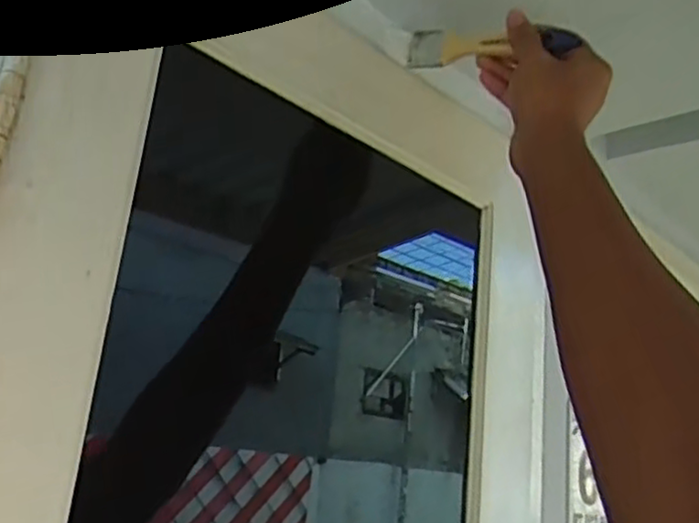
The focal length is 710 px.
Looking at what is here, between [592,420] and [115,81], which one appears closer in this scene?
[592,420]

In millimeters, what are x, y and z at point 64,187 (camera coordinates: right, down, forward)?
(-156, -40, 388)

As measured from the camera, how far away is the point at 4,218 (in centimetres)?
36.3

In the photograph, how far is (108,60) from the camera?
0.413m

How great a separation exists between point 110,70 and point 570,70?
0.332 m

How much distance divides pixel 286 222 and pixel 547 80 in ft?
0.956

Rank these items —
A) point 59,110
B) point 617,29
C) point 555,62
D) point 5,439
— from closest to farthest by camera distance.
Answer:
point 5,439 < point 59,110 < point 555,62 < point 617,29

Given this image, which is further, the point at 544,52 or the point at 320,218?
the point at 320,218

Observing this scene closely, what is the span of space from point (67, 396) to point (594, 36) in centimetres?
98.6

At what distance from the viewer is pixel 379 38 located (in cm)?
62.6

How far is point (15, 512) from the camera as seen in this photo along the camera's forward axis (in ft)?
1.137

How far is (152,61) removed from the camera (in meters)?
0.444

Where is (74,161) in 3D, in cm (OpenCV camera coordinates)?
(-15.3, -5.6, 39.4)

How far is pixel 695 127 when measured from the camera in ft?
2.943

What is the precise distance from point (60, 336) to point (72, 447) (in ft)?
0.195

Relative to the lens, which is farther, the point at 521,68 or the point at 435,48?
the point at 435,48

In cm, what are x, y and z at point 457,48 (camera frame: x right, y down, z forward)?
(9.3, -18.4, 60.8)

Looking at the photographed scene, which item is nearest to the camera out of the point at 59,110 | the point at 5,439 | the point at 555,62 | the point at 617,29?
the point at 5,439

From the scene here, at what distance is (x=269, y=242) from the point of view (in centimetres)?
71.3

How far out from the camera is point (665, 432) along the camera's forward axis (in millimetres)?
323

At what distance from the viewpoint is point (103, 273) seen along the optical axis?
1.309ft

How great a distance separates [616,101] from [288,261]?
0.605 m

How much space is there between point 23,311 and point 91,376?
0.171 ft
